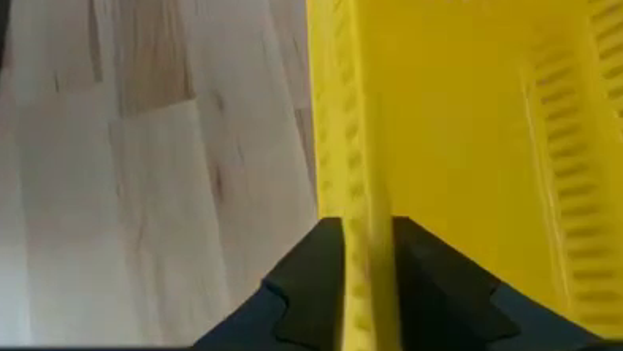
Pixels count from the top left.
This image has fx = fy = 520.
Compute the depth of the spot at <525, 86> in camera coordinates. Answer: Depth: 7.5 in.
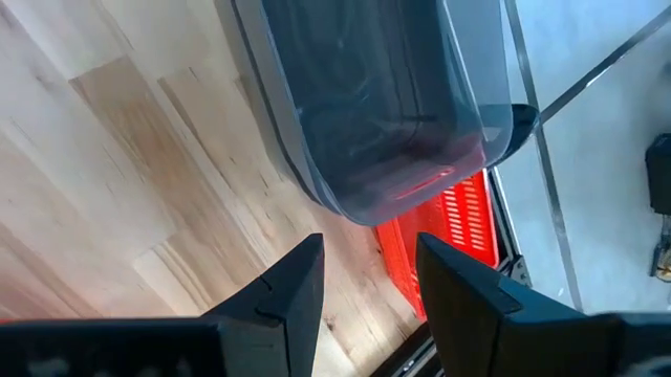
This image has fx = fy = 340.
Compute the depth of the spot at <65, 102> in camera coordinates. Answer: Depth: 8.3 in.
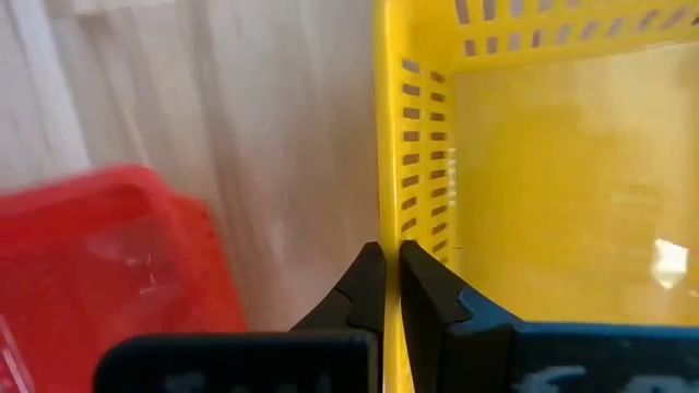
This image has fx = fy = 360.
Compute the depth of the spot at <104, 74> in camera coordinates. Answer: Depth: 5.0 in.
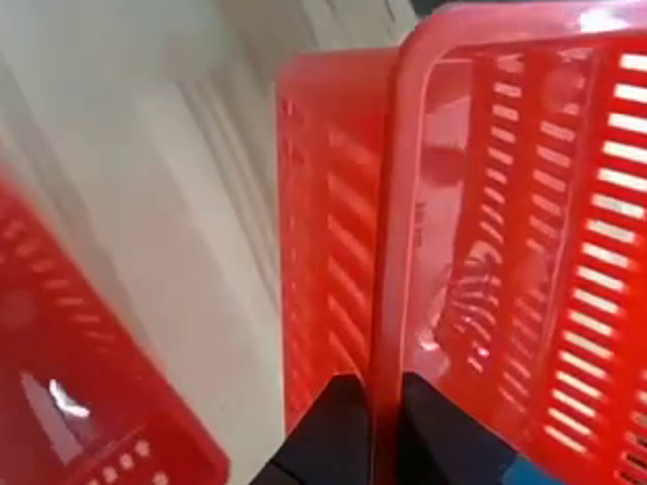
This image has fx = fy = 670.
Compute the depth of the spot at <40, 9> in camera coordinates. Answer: Depth: 9.4 in.
